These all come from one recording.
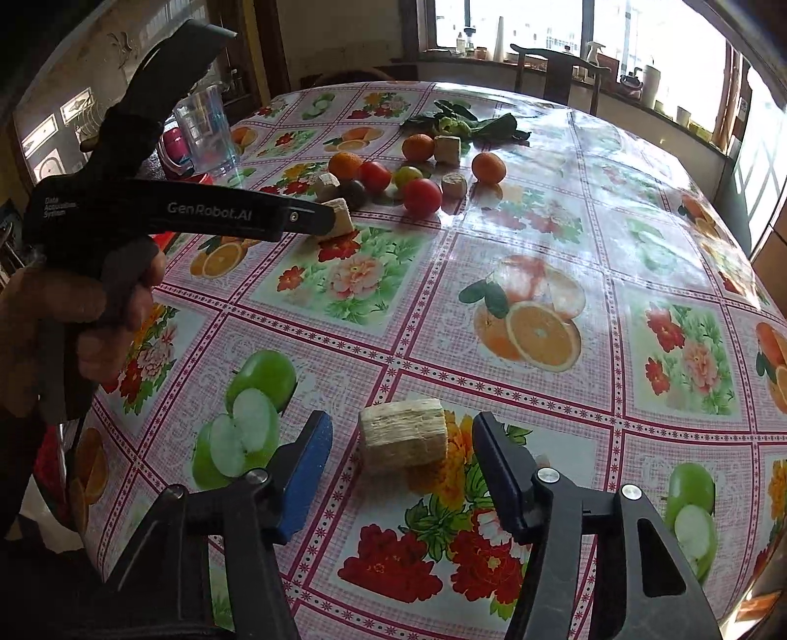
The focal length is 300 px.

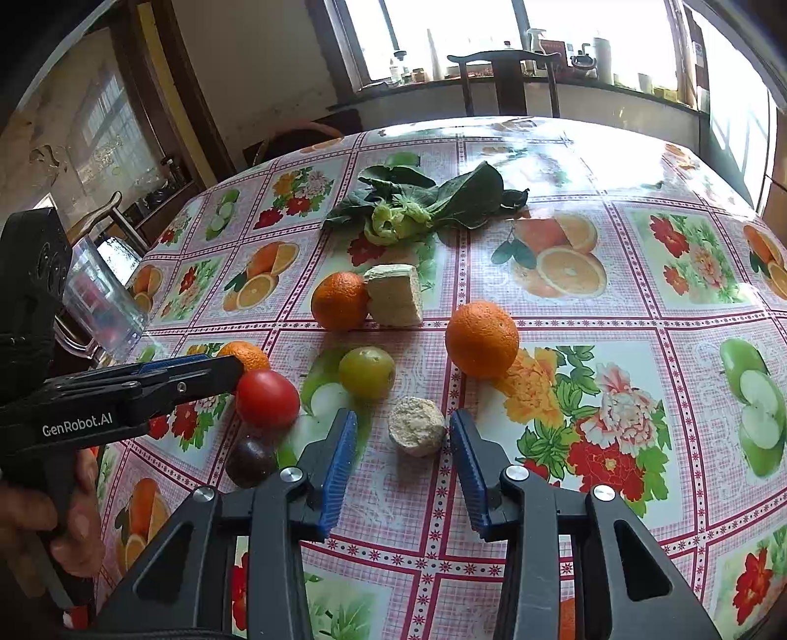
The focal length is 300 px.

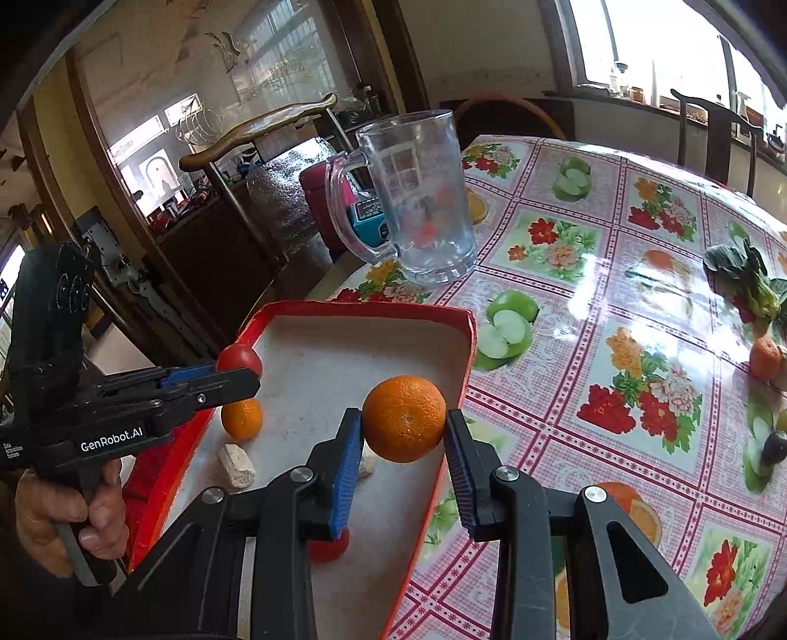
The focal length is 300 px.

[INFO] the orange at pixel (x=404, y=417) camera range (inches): 4.3
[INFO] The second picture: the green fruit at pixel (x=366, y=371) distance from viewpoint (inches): 5.3
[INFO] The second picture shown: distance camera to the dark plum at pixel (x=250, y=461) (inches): 4.6
